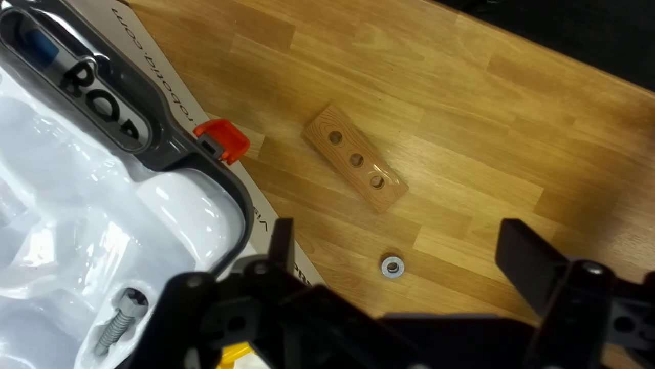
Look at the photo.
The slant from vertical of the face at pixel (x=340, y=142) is 83 degrees.
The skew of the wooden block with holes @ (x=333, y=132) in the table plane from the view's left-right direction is 47 degrees.
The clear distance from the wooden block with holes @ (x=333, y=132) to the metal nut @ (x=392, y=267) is 5 centimetres.
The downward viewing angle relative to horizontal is 79 degrees.
